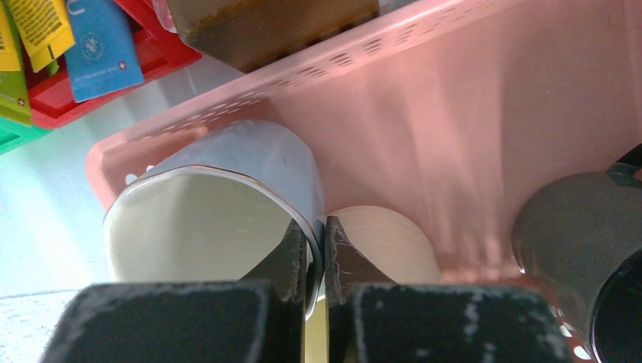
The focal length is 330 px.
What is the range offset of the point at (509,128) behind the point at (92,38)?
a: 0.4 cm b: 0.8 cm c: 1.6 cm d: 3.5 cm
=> d: 3.5 cm
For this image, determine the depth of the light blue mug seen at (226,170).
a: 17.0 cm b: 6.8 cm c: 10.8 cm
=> c: 10.8 cm
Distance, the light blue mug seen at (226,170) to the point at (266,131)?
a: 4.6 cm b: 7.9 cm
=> b: 7.9 cm
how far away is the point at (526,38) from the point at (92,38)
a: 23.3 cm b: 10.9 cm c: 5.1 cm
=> a: 23.3 cm
